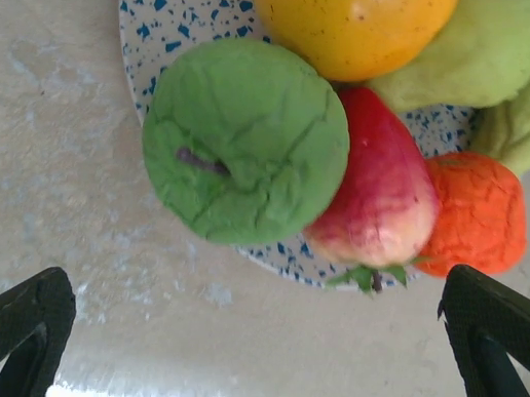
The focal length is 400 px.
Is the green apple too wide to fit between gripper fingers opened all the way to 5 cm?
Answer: yes
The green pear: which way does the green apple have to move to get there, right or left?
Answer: right
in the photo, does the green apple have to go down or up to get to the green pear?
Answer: up
